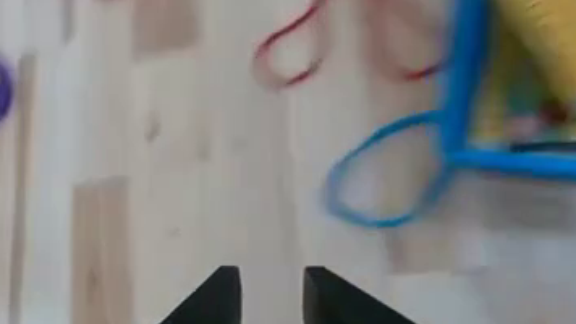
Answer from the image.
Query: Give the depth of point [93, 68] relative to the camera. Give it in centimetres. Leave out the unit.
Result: 33.1
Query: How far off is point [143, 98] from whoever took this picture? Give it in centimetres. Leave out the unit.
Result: 31.6
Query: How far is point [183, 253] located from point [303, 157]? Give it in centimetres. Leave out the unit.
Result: 8.3
